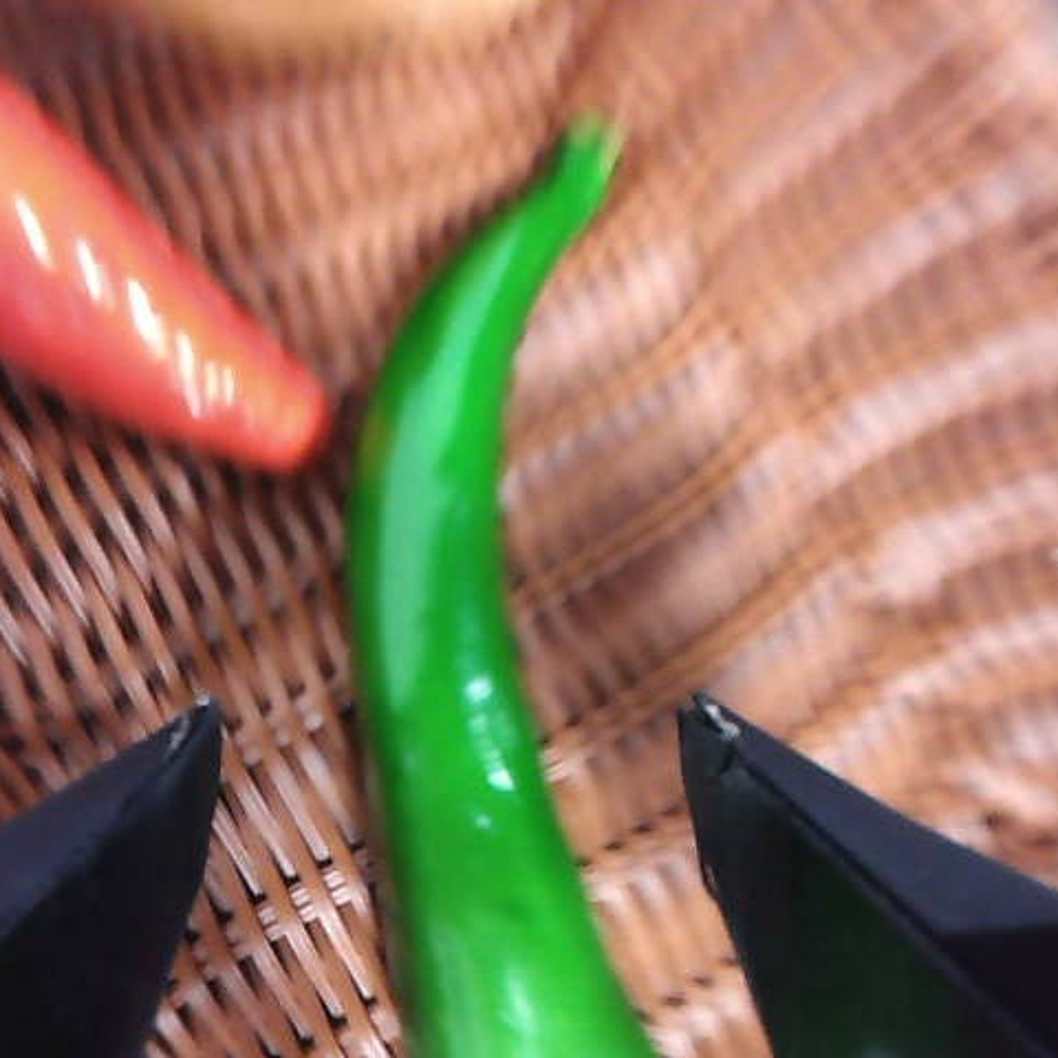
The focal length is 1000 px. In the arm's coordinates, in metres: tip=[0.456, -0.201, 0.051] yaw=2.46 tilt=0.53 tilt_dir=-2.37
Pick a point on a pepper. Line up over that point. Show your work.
Pepper: pixel (450, 664)
Going straight down, the gripper lands at: (451, 730)
Offset right in the image ~ 0.000 m
Offset up in the image ~ 0.010 m
Image right, in the arm's axes = (cos(yaw), sin(yaw)) = (cos(2.46), sin(2.46)) = (-0.777, 0.630)
Image up, in the arm's axes = (-sin(yaw), cos(yaw)) = (-0.630, -0.777)
Move = offset right * image right + offset up * image up = 0.000 * (-0.777, 0.630) + 0.010 * (-0.630, -0.777) = (-0.006, -0.008) m
Target = tip + move = (0.456, -0.201) + (-0.006, -0.008) = (0.450, -0.209) m
Length of the move = sqrt((-0.006)**2 + (-0.008)**2) = 0.010 m
Lined up before the move (within 0.02 m)? 0.010 < 0.02, so yes
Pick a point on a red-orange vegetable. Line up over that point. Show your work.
Red-orange vegetable: pixel (23, 245)
Going straight down, the gripper lands at: (451, 730)
Offset right in the image ~ -0.056 m
Offset up in the image ~ 0.063 m
Image right, in the arm's axes = (cos(yaw), sin(yaw)) = (cos(2.46), sin(2.46)) = (-0.777, 0.630)
Image up, in the arm's axes = (-sin(yaw), cos(yaw)) = (-0.630, -0.777)
Move = offset right * image right + offset up * image up = -0.056 * (-0.777, 0.630) + 0.063 * (-0.630, -0.777) = (0.004, -0.084) m
Target = tip + move = (0.456, -0.201) + (0.004, -0.084) = (0.460, -0.285) m
Length of the move = sqrt(0.004**2 + (-0.084)**2) = 0.084 m
Lined up before the move (within 0.02 m)? 0.084 >= 0.02, so no
